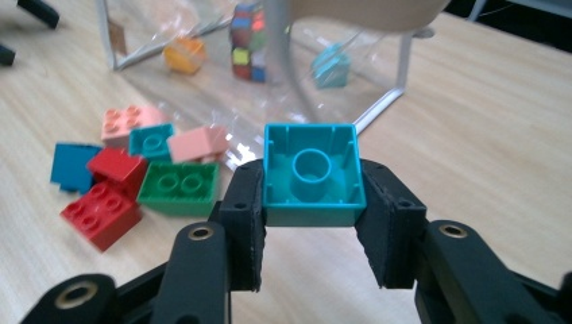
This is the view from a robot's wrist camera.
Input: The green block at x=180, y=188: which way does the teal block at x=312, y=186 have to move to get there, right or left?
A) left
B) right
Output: A
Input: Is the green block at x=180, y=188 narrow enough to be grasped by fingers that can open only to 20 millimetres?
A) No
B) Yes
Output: A
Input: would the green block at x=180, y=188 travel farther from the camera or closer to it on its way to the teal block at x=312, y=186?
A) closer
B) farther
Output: A
